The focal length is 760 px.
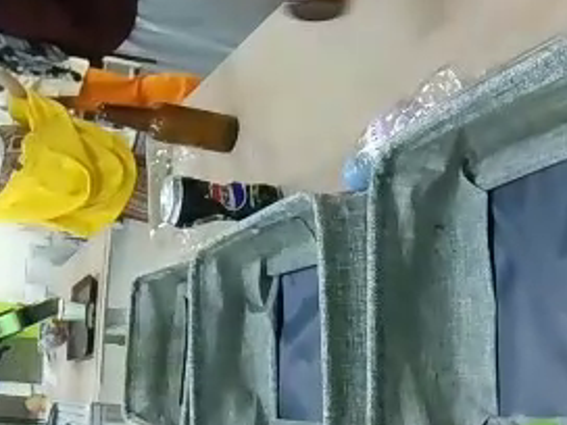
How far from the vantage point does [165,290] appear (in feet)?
3.62

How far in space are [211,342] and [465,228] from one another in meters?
0.37

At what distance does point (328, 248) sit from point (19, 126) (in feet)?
7.83

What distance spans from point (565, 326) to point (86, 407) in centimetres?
226.3

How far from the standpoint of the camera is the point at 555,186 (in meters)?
0.46

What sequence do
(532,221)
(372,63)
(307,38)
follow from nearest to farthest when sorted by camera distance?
1. (532,221)
2. (372,63)
3. (307,38)

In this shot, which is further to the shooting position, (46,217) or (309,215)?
(46,217)

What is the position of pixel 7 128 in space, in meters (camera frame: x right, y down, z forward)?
(-1.036, -0.323, 2.705)

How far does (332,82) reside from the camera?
31.42 inches

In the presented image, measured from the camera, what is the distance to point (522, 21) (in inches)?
20.64

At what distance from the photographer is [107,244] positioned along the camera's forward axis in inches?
101.29

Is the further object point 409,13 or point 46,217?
point 46,217

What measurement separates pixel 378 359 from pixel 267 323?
0.33 meters

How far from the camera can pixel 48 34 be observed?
6.952 ft

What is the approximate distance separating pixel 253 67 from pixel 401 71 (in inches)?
15.34

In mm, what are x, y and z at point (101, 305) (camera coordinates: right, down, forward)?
(-603, 304, 2436)

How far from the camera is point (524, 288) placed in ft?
1.56

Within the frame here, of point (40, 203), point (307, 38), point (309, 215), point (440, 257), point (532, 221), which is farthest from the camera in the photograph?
point (40, 203)

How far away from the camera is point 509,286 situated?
49.0 cm

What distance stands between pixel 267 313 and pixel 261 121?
272 mm

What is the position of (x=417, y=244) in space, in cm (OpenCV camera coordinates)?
(9.5, 2.3, 52.9)

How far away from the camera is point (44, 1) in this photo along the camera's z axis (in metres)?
2.08

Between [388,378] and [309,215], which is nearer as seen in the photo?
[388,378]
